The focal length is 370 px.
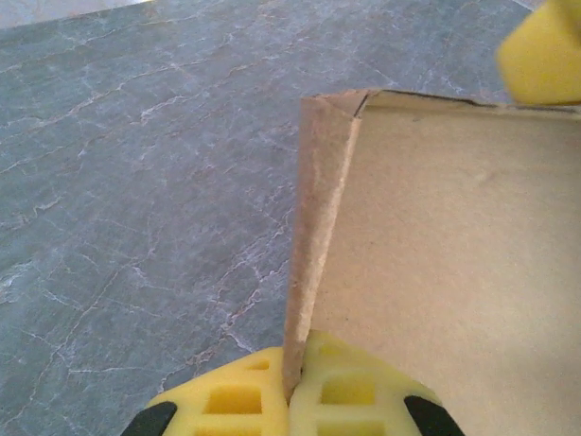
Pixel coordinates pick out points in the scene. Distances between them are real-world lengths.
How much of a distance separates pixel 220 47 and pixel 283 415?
328 mm

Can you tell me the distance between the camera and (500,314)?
0.096 meters

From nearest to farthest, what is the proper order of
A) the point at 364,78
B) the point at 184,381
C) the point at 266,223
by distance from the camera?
the point at 184,381 → the point at 266,223 → the point at 364,78

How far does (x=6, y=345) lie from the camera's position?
16.7cm

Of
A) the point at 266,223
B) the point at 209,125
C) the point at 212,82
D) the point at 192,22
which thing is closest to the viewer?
the point at 266,223

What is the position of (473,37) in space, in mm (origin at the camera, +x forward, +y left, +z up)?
(394, -195, 192)

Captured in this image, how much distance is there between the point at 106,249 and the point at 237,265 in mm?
72

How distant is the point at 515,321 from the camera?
0.097 meters

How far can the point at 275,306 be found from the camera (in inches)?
7.64

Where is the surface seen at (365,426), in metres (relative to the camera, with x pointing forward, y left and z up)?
(0.058, -0.012, -0.032)

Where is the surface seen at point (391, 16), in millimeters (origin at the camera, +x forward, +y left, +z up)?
(398, -108, 217)

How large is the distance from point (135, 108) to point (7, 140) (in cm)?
8.3

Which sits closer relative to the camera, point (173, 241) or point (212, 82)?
point (173, 241)

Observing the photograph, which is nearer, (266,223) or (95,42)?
(266,223)

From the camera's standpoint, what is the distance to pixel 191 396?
0.214ft

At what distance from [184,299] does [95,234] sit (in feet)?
0.215

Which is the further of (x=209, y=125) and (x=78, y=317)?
(x=209, y=125)

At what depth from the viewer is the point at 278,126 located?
275 mm

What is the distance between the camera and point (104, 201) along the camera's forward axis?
0.218 meters

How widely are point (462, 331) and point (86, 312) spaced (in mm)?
168

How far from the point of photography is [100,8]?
33.7 centimetres

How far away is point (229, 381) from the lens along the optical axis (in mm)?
71

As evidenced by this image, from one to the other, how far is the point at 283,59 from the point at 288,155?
0.119m
